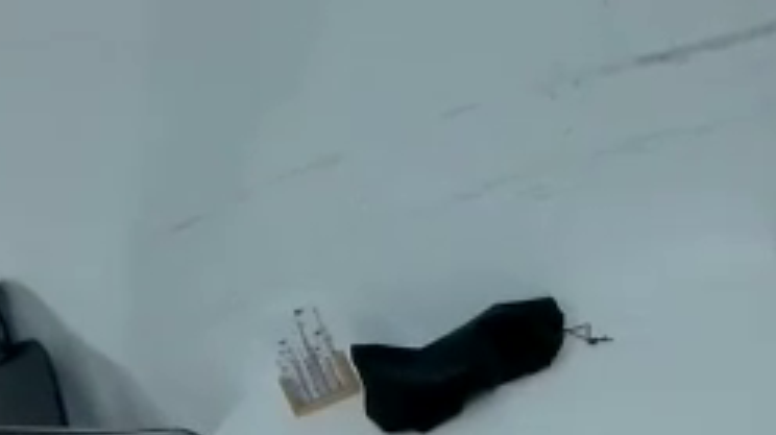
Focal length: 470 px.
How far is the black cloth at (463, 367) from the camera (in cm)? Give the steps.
Physical size ≈ 25.5 cm
Edges: (368, 395), (560, 339)
Size in the image = √((560 − 368)² + (395 − 339)²) = 200 px
Depth = focal length × physical size ÷ size in the image = 470 × 25.5 ÷ 200 = 59.9 cm
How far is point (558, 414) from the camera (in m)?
0.486
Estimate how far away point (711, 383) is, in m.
0.442
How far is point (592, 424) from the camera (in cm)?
45.3
